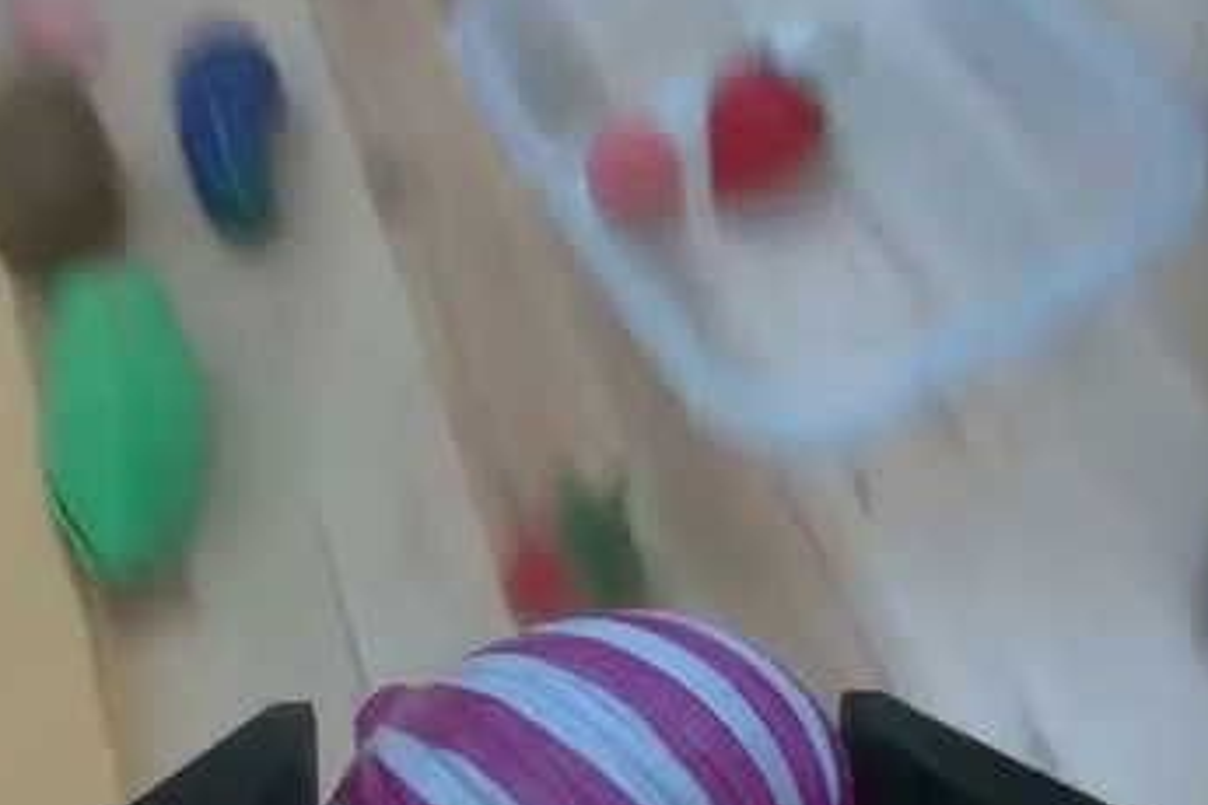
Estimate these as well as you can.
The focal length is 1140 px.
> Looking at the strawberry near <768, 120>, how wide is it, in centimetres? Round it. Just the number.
3
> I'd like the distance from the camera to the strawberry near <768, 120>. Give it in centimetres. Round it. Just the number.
30
